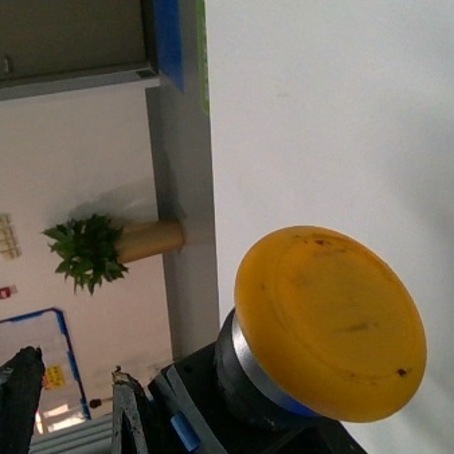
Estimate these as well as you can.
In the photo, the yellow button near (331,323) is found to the right of the gripper.
